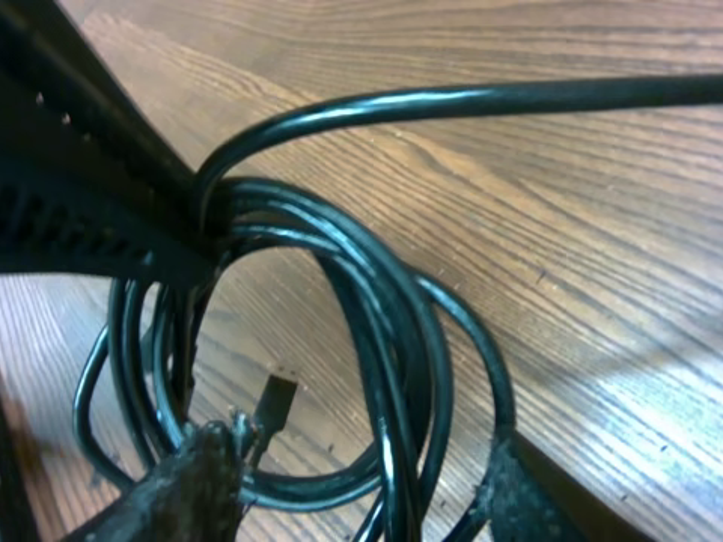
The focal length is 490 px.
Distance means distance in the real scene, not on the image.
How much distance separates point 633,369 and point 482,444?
7.1 cm

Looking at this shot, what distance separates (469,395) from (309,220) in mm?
143

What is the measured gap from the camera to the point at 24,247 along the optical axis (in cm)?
11.0

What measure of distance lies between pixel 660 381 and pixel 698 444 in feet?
0.083

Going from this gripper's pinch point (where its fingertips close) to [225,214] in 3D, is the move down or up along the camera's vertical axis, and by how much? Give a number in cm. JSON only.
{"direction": "up", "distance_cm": 4.9}

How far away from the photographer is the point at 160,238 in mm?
113

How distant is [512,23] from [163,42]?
16.69 inches

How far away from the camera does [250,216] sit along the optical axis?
5.00 inches

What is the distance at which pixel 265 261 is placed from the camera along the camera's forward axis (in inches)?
13.14

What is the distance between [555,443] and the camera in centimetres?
20.3

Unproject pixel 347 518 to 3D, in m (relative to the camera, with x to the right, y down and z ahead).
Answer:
(-0.007, 0.120, 0.236)

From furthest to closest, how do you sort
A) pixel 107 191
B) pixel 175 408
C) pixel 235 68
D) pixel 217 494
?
pixel 235 68, pixel 175 408, pixel 107 191, pixel 217 494

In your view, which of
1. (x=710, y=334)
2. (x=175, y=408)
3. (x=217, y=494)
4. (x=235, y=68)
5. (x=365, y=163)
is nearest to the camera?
(x=217, y=494)

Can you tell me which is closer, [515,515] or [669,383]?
[515,515]

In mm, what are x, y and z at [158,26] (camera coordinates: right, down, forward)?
(-243, -294, 584)

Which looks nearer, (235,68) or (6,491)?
(6,491)

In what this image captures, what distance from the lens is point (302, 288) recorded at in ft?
1.009

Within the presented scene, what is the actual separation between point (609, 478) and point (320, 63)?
344 millimetres

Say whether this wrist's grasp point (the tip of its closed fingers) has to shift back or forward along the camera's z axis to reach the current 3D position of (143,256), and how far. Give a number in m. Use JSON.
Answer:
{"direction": "forward", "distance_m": 0.025}

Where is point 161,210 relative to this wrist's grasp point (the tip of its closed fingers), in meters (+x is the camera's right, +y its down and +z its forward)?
(-0.047, -0.048, 0.018)

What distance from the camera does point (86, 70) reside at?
0.103 meters

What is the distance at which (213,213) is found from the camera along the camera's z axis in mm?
126

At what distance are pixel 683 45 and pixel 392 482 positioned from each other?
26.0 centimetres

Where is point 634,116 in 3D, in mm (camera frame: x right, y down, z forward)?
(137, -77, 240)

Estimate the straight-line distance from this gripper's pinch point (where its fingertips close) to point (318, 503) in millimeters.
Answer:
51

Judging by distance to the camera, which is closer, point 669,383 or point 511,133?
point 669,383

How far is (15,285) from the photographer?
0.508 m
